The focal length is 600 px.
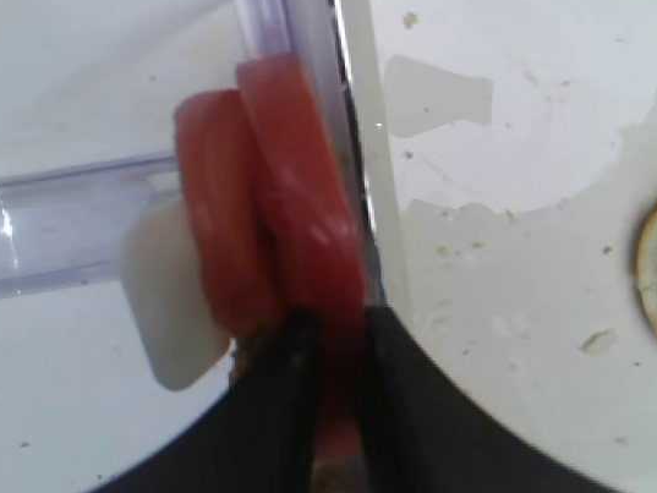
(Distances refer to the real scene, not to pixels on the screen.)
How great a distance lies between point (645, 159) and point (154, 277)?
0.133m

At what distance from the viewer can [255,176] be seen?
0.107m

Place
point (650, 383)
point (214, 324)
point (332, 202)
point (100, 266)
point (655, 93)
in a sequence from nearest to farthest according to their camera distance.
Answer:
point (332, 202) → point (214, 324) → point (655, 93) → point (100, 266) → point (650, 383)

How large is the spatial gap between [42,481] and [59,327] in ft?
0.217

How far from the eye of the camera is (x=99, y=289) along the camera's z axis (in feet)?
0.600

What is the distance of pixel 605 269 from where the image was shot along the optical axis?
180 millimetres

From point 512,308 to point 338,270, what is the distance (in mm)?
98

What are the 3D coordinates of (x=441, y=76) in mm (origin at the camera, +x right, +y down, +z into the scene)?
(29, -44, 153)

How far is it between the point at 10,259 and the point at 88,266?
22 mm

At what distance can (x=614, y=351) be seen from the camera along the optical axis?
19.3 cm

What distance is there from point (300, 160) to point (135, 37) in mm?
74

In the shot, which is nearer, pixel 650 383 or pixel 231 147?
pixel 231 147

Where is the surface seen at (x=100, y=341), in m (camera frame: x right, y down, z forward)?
(-0.071, 0.030, 0.191)

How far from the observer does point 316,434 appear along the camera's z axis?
11.6 cm

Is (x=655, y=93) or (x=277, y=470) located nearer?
(x=277, y=470)

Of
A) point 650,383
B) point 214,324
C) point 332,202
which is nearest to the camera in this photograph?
point 332,202

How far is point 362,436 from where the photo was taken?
117 mm

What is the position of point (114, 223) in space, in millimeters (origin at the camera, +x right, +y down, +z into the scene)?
(-61, -7, 173)

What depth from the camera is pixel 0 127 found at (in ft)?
0.524

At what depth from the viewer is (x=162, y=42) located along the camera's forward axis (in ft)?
0.494

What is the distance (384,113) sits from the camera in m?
0.158

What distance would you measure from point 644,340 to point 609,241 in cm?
3.9

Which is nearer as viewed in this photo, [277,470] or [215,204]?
[277,470]
